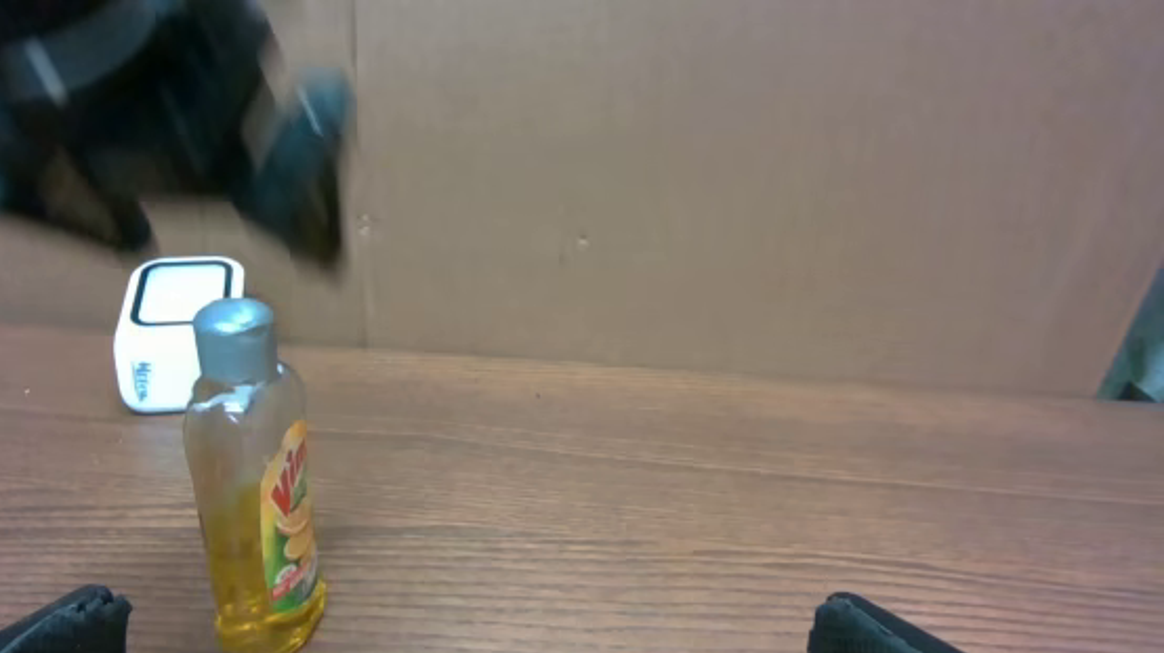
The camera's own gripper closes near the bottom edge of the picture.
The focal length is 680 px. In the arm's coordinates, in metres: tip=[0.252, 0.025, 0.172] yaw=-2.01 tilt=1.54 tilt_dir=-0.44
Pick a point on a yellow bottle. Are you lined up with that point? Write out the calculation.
Yellow bottle: pixel (246, 408)
Where the gripper would land if it went straight down: below the image
Error right in the image ≈ -0.093 m
Error up in the image ≈ 0.167 m
Image right, in the arm's axes = (cos(yaw), sin(yaw)) = (cos(-2.01), sin(-2.01)) = (-0.425, -0.905)
Image up, in the arm's axes = (-sin(yaw), cos(yaw)) = (0.905, -0.425)
Move = error right × image right + error up × image up = -0.093 × (-0.425, -0.905) + 0.167 × (0.905, -0.425) = (0.191, 0.013) m
Target = tip + move = (0.252, 0.025) + (0.191, 0.013) = (0.443, 0.038) m
Distance to move = √(0.191² + 0.013²) = 0.191 m
Lined up (within 0.02 m)? 0.191 ≥ 0.02, so no
